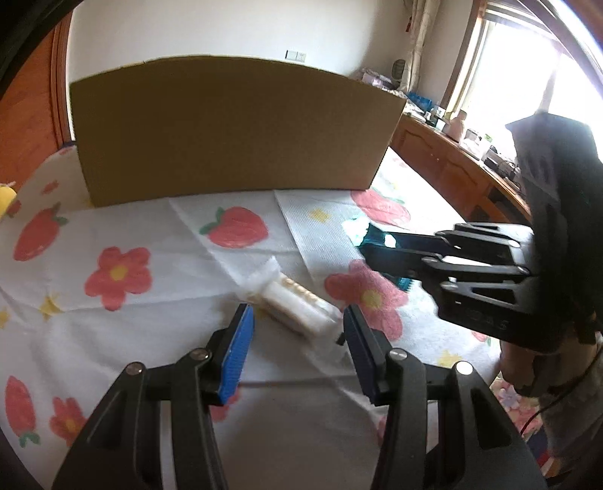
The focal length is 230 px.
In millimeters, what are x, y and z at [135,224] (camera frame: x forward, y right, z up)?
(163, -141, 22)

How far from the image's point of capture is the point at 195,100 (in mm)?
127

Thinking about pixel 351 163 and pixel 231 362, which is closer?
pixel 231 362

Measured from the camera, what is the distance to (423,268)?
0.12m

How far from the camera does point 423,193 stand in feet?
1.10

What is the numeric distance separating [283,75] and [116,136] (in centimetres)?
13.5

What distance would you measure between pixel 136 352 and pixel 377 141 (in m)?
0.27

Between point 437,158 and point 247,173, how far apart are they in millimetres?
1406

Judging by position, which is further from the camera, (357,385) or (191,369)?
(357,385)

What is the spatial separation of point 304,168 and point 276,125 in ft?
0.18

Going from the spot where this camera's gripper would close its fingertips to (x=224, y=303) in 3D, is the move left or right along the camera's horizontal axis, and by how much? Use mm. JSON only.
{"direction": "left", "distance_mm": 47}

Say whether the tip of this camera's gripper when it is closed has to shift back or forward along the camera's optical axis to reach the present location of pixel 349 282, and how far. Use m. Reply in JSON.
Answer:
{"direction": "forward", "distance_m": 0.044}

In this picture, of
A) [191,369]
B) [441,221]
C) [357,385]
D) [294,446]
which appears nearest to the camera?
[191,369]

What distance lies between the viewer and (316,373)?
12.1 centimetres

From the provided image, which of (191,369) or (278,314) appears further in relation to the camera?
(278,314)

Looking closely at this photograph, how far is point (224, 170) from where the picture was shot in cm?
18.6

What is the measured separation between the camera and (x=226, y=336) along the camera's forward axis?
8.8 cm

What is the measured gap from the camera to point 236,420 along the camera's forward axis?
3.67 inches

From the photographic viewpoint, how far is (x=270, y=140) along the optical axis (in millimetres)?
178

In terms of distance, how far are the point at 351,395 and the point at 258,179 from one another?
18.9cm

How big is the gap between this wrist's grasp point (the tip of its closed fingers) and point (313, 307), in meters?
0.01

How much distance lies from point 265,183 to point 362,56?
2201 millimetres

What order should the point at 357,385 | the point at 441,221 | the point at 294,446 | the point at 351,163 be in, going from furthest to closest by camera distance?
the point at 441,221 > the point at 351,163 > the point at 357,385 > the point at 294,446

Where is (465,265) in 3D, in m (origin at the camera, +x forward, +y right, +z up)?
(0.104, 0.091, -0.009)

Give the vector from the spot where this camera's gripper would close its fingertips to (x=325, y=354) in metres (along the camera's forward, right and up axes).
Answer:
(-0.002, 0.016, -0.027)

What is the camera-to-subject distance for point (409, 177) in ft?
1.21

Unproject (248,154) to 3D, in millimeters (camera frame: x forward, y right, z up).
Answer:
(181, -43, 81)
